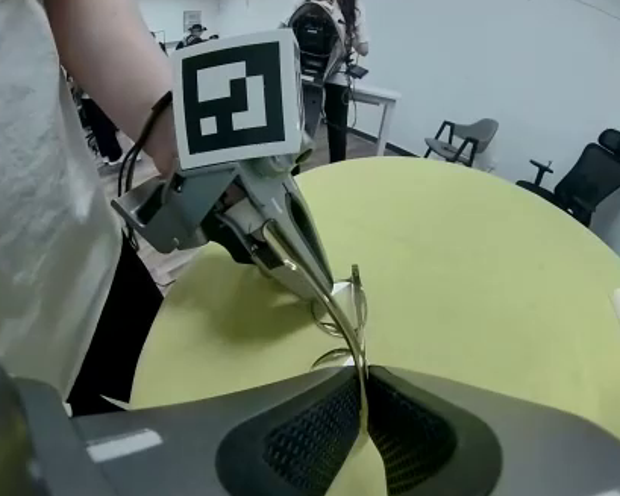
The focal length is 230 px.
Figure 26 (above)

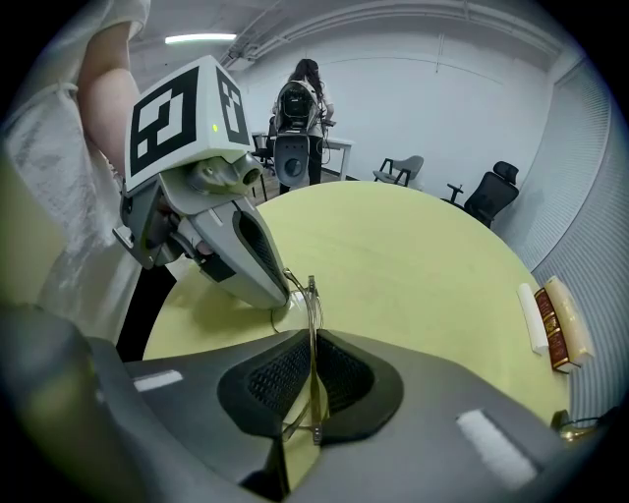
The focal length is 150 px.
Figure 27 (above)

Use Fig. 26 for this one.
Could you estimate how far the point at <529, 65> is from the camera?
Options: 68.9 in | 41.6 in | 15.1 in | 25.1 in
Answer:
41.6 in
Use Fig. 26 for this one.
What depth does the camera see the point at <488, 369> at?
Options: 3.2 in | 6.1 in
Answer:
6.1 in
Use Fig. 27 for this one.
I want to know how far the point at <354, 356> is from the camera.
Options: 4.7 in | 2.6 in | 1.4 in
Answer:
2.6 in
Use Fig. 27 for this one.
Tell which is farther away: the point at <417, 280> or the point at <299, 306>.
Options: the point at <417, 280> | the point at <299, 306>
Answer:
the point at <417, 280>
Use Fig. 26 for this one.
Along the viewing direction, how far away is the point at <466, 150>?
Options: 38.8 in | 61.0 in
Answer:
61.0 in
